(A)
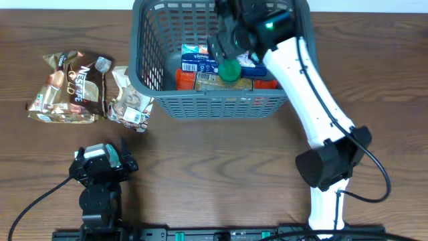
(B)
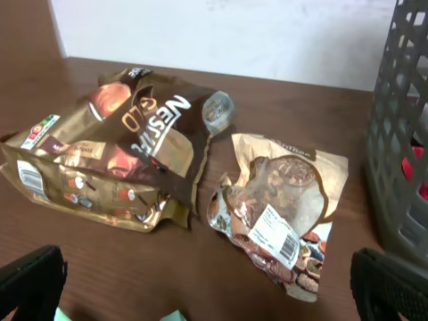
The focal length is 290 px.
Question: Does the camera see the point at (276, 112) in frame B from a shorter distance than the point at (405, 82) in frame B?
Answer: no

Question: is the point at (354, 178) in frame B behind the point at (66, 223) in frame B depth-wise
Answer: yes

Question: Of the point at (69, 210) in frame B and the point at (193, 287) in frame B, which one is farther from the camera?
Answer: point at (69, 210) in frame B

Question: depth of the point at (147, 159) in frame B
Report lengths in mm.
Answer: 288

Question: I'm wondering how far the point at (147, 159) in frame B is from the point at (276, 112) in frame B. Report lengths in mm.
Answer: 274

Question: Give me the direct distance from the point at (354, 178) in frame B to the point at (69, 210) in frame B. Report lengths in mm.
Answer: 337

